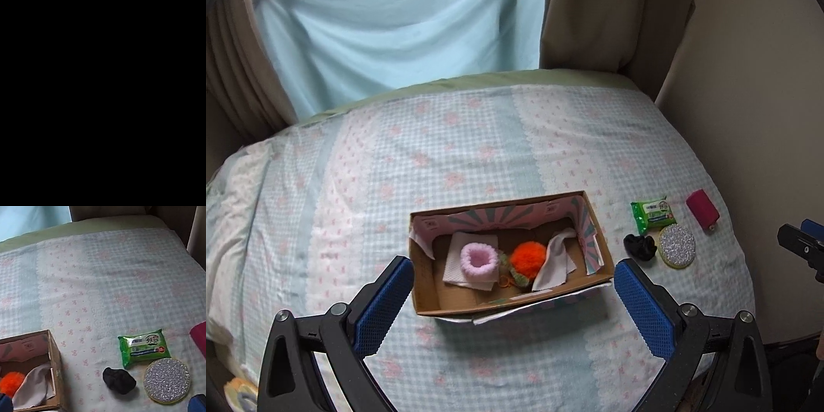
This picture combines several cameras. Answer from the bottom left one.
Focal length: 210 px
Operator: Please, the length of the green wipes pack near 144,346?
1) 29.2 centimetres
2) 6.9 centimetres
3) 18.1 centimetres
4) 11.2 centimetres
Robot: 4) 11.2 centimetres
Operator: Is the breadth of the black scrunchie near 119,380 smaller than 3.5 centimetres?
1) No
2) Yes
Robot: 1) No
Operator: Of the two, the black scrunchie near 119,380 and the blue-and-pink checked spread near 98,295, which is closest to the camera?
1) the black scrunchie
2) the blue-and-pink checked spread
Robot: 1) the black scrunchie
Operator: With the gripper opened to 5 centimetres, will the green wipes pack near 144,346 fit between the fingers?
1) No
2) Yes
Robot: 1) No
